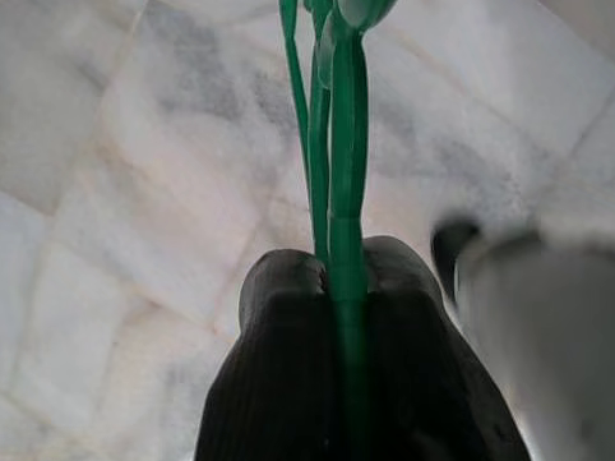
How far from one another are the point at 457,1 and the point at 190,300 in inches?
19.66

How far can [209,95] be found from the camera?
664 mm

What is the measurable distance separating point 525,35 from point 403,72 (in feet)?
0.457

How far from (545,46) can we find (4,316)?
0.827 m

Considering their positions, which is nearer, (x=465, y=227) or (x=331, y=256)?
(x=331, y=256)

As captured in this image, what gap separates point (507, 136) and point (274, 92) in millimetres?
283

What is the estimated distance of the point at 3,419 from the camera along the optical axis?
79.6 cm

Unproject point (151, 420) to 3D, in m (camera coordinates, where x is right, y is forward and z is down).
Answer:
(-0.227, 0.742, 0.277)

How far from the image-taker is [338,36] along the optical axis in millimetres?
71

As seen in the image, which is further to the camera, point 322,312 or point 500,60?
point 500,60

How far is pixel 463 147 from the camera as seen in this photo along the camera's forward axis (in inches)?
24.06

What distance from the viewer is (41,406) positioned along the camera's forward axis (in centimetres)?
77.6

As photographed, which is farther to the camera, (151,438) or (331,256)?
(151,438)

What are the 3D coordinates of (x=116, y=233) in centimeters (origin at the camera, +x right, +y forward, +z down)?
(-26.4, 71.1, 0.4)

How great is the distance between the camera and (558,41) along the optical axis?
22.99 inches

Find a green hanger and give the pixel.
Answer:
(329, 98)

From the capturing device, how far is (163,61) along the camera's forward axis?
26.47 inches

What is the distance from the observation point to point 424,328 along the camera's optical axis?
0.214ft
